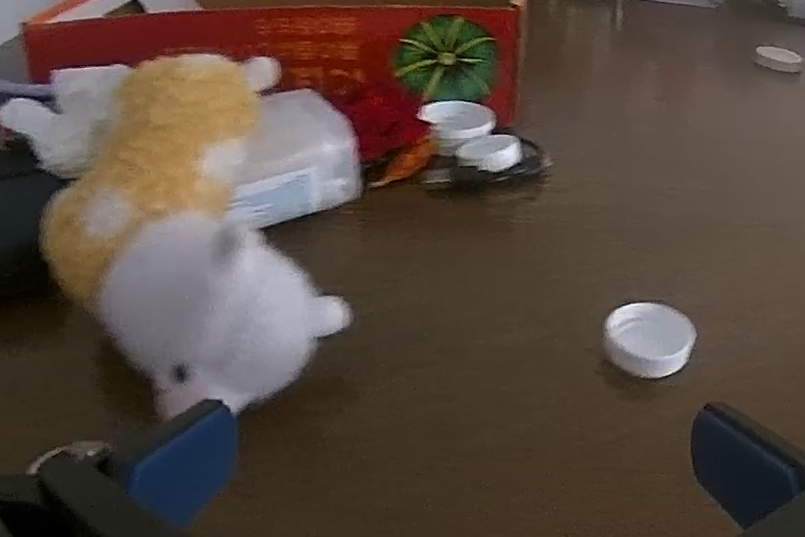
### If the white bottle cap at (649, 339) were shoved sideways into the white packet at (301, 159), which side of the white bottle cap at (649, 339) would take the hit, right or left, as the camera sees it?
left

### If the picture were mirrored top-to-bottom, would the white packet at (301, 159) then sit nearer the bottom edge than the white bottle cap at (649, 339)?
yes

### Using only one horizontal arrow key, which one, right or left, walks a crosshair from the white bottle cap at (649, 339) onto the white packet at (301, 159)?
left

